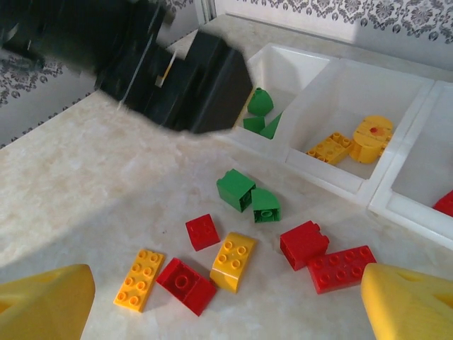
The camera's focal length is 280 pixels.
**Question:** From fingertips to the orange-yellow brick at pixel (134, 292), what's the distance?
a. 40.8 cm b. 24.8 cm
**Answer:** b. 24.8 cm

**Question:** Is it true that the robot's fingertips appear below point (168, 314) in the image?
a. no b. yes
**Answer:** a. no

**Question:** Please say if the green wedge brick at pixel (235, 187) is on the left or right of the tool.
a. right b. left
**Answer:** a. right

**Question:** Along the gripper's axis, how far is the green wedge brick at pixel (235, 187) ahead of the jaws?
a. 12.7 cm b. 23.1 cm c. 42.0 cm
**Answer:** b. 23.1 cm

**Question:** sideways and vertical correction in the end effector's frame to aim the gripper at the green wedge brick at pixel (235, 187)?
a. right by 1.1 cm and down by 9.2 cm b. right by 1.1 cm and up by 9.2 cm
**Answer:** a. right by 1.1 cm and down by 9.2 cm

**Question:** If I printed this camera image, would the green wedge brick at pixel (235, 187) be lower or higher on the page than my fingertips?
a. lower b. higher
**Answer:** b. higher

